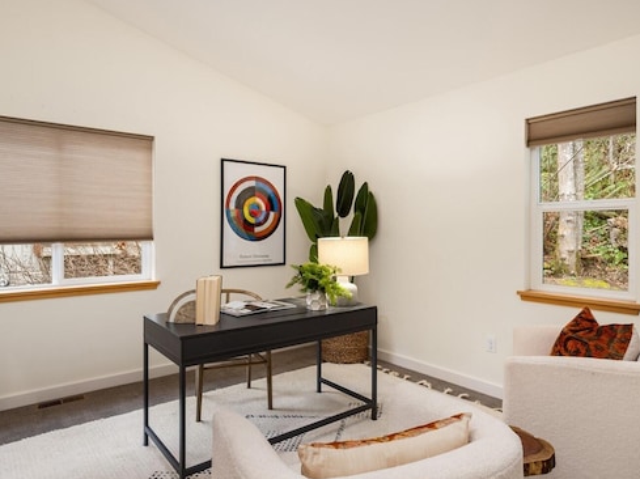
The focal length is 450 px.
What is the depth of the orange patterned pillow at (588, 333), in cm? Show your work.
Edge pixels: (557, 335), (635, 340)
Actual size: about 35.7 cm
Size in pixels = sqrt((635 - 557)^2 + (340 - 335)^2) = 78 px
Depth = focal length * actual size / size in pixels = 450 * 35.7 / 78 = 206.0 cm
